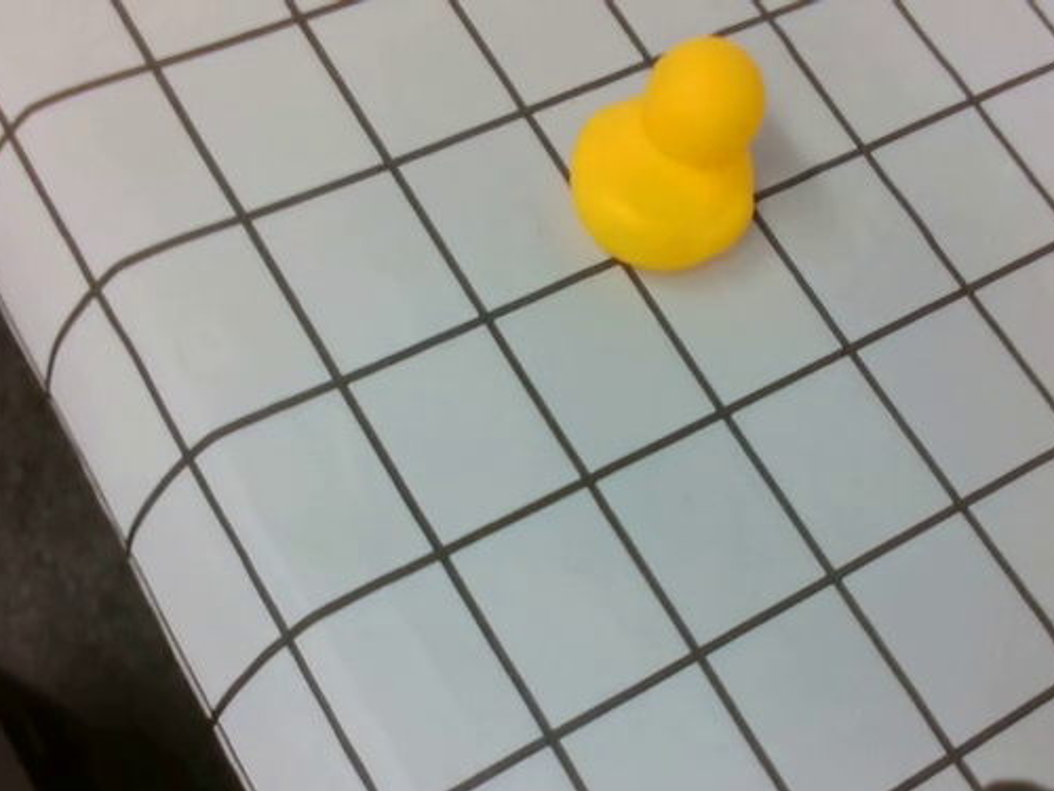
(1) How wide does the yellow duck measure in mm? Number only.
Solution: 44
